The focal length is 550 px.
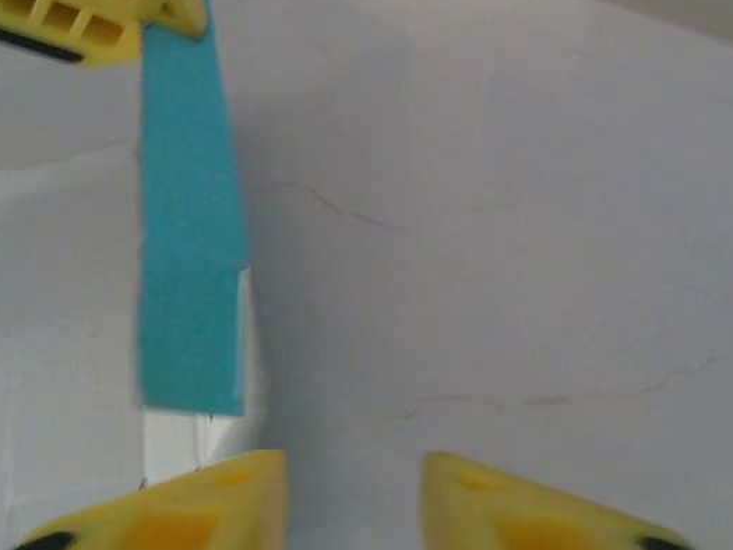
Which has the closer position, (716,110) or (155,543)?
(155,543)

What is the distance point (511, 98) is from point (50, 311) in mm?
305

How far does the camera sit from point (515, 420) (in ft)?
0.769

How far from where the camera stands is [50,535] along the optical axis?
63 mm

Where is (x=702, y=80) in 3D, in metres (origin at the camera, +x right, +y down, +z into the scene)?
(0.218, -0.126, 0.362)

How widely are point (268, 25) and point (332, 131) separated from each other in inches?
5.80

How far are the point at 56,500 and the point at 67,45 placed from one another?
0.179m

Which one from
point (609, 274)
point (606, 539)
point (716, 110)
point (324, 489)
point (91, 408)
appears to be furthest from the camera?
point (716, 110)

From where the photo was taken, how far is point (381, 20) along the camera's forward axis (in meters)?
0.430

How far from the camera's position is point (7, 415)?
9.65 inches

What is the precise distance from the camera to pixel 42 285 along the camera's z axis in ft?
0.951

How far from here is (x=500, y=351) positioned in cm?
25.4

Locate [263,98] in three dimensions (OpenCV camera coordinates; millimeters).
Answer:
(-72, -122, 379)

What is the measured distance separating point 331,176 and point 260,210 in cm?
4.8

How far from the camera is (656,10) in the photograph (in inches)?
16.54

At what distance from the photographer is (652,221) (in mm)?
295

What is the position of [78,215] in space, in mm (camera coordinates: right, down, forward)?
(-172, -36, 321)

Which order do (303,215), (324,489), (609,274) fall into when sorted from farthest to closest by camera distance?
(303,215), (609,274), (324,489)

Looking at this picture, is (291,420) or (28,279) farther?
(28,279)

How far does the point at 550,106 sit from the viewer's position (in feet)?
1.167

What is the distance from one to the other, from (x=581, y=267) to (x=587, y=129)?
0.358 ft

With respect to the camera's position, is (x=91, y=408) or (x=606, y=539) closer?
(x=606, y=539)

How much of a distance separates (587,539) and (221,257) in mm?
91
